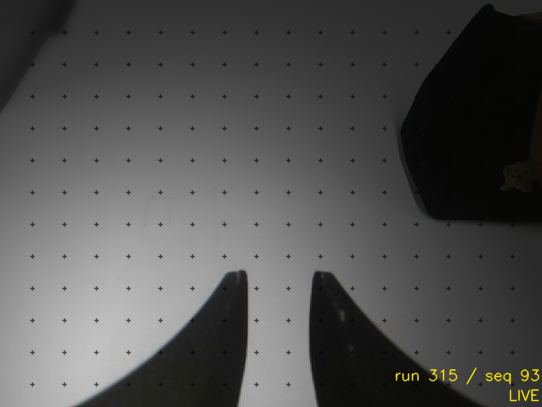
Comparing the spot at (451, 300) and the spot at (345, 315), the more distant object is the spot at (451, 300).
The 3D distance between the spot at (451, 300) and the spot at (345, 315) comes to 0.224 meters.
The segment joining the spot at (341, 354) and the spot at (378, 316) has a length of 0.211 meters.
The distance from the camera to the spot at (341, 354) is 0.078 meters.
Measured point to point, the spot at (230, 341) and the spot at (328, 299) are 0.026 meters apart.
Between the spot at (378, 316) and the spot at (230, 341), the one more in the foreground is the spot at (230, 341).
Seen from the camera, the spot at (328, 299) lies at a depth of 0.098 meters.
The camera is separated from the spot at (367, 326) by 0.088 meters.
